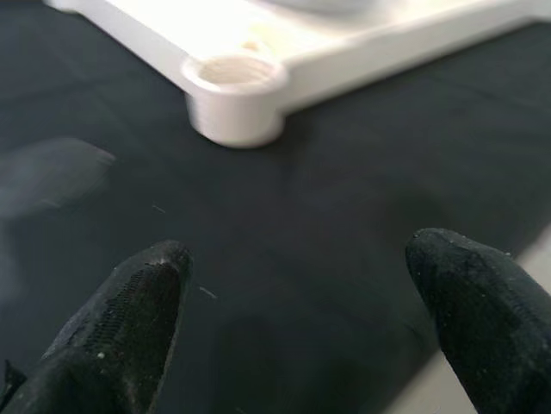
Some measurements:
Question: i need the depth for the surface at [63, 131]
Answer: about 22.1 centimeters

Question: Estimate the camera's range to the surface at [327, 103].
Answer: about 26.6 centimeters

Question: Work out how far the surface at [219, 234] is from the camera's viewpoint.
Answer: about 17.5 centimeters

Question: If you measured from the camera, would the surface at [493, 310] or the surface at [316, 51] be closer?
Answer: the surface at [493, 310]

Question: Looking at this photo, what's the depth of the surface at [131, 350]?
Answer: about 6.6 centimeters

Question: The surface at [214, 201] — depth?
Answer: about 19.0 centimeters

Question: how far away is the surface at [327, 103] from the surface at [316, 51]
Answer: about 3.9 centimeters

